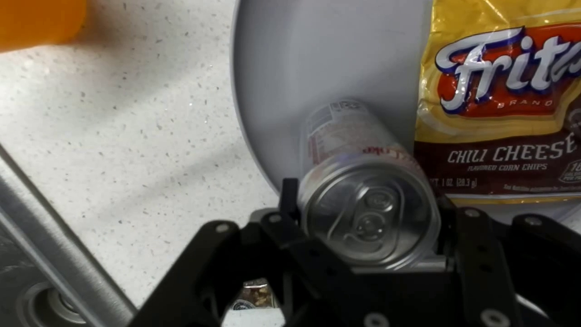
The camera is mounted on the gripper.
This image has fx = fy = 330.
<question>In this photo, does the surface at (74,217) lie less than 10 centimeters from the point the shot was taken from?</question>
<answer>nope</answer>
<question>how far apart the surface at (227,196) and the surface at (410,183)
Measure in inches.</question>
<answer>~5.8 inches</answer>
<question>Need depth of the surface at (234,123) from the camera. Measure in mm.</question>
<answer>~226 millimeters</answer>
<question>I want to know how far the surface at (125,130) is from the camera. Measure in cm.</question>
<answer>~23.0 centimeters</answer>
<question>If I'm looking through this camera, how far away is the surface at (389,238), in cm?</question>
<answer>~14.1 centimeters</answer>
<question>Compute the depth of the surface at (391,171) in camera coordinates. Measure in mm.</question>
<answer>~131 millimeters</answer>
